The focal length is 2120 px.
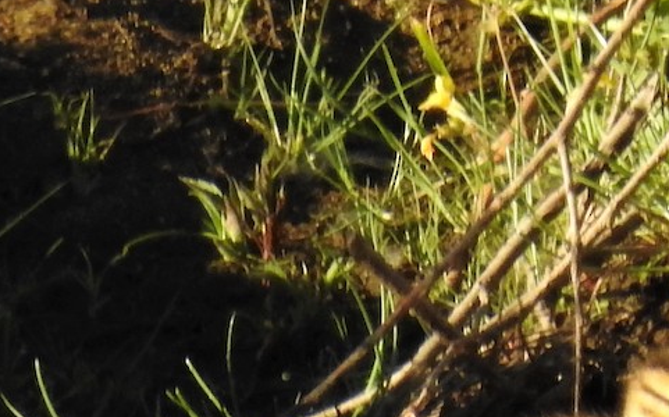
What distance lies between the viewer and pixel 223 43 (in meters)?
6.05

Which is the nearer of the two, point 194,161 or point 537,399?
point 537,399

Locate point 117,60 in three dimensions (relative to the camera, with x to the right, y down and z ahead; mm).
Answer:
(-613, -418, 5986)

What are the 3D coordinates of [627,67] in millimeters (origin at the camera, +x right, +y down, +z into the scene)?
(691, -332, 5049)

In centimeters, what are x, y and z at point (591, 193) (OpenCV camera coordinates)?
(57, -3, 476)

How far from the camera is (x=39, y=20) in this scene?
19.8 ft

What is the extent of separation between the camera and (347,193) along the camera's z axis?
5.66 metres

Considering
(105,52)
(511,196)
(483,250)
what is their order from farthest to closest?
(105,52) > (483,250) > (511,196)

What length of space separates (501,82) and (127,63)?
1.05m

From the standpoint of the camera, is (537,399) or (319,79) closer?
(537,399)

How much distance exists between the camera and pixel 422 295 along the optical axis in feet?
13.3

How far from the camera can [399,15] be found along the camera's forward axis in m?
6.15

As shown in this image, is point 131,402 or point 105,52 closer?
point 131,402

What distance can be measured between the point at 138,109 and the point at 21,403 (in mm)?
1150

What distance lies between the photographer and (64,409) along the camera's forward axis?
5.06 m

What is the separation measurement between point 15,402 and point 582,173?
1.46 metres

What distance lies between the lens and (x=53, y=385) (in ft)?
16.8

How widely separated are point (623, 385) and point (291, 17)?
207cm

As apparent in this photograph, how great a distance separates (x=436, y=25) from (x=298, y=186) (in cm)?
79

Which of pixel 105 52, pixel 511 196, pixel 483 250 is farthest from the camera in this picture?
pixel 105 52

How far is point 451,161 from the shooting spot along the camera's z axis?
17.6ft

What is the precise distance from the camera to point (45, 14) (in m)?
6.06

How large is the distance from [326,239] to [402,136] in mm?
455
